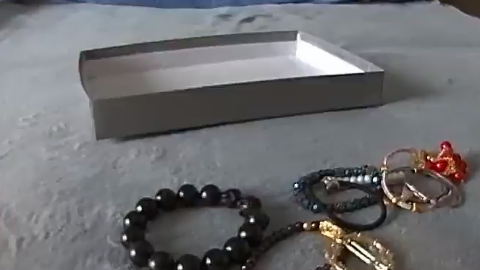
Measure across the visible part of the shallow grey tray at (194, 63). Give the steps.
Actual span ≈ 30.9 cm
Edges: (88, 96), (365, 60)
Span in the image = √((365 - 88)² + (96 - 60)²) = 279 px
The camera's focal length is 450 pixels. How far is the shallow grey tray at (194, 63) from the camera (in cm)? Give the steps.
Distance from the camera = focal length × actual span / span in the image = 450 × 30.9 / 279 = 49.8 cm
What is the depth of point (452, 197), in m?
0.295
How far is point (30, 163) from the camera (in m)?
0.337
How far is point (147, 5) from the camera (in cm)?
105.6
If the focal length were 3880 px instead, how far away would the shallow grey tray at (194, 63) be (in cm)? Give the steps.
Distance from the camera = focal length × actual span / span in the image = 3880 × 30.9 / 279 = 429.7 cm
